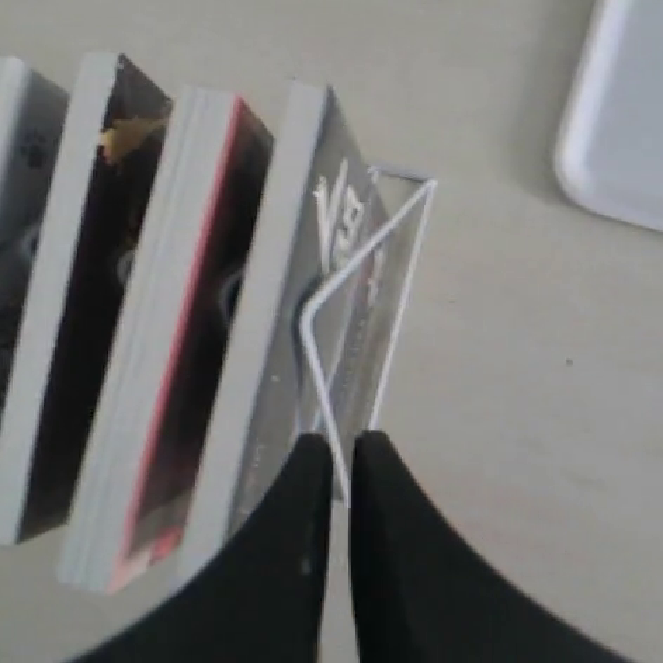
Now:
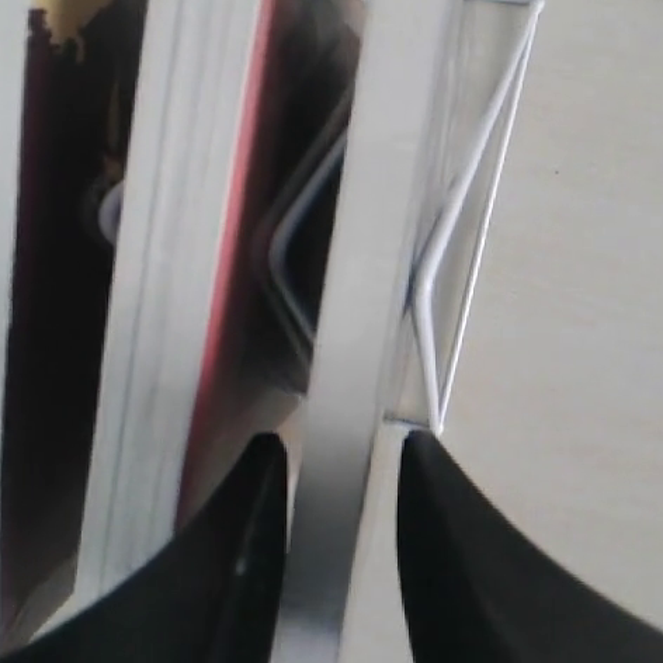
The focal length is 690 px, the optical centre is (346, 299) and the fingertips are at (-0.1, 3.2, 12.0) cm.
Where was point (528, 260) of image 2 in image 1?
[428, 367]
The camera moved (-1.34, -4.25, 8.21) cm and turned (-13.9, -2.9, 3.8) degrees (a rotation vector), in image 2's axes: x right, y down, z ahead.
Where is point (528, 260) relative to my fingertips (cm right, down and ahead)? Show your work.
Match in image 1: (428, 367)
Lens distortion: small
Without the rotation = (428, 367) rotated by (13.9, 2.9, -3.8) degrees = (463, 192)
Shift in y = 192 − 260 = -68 px
Pixels from centre = 192 − 299 = -107 px
Depth = (focal length × move down − pixels from centre × move ahead) / shift = (690 × (-4.25) − (-107) × 8.21) / (-68) = (-2932.5 − (-878.47)) / (-68) = -2054.03 / (-68) = 30.2 cm
Right of the camera = (x − centre x) × depth / focal length = (528 − 346) × 30.2 / 690 = 8.0 cm
Down from the camera = (y − centre y) × depth / focal length = (260 − 299) × 30.2 / 690 = -1.7 cm
From the fingertips = (right, down, depth) − fingertips = (8.0, -1.7, 30.2) − (-0.1, 3.2, 12.0) = (8.1, -4.9, 18.2) cm
Would the fingertips close on that exact spot? no
